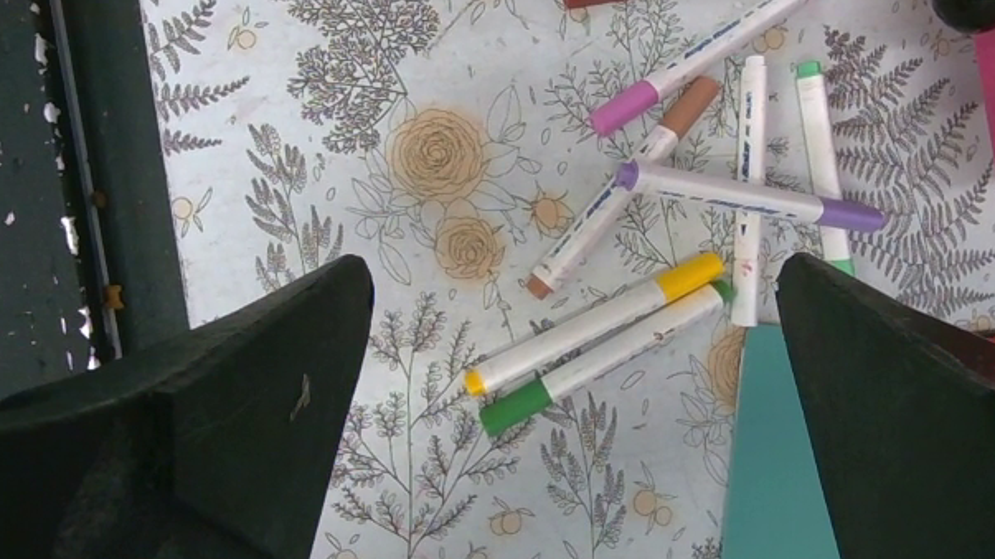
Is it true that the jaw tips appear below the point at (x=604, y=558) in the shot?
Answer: No.
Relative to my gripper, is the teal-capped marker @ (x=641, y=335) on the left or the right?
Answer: For the teal-capped marker @ (x=641, y=335), it's right.
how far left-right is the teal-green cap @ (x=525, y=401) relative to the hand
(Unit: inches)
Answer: Just about 0.8 in to the left.
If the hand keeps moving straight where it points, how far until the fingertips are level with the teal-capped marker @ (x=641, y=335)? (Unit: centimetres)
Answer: The teal-capped marker @ (x=641, y=335) is 6.6 cm ahead.
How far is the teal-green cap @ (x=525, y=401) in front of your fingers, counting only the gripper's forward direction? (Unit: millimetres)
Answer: Roughly 40 mm.
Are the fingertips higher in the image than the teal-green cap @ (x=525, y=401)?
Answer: Yes.
